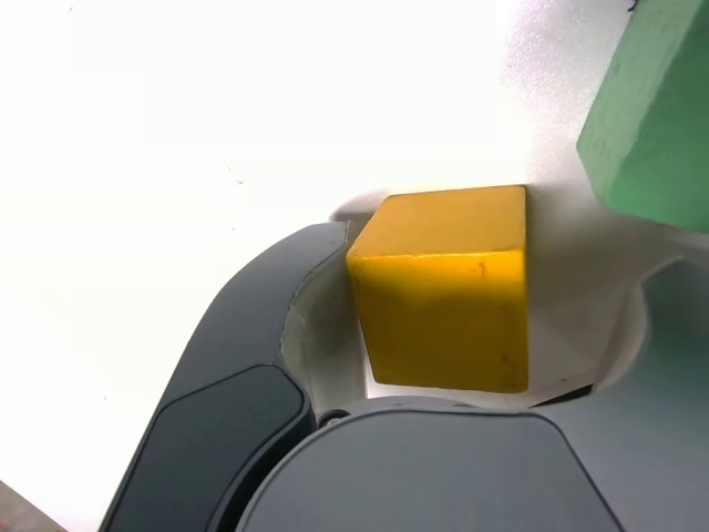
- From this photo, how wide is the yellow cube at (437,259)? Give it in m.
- approx. 0.039 meters
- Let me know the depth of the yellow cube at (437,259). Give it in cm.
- approx. 9.5 centimeters
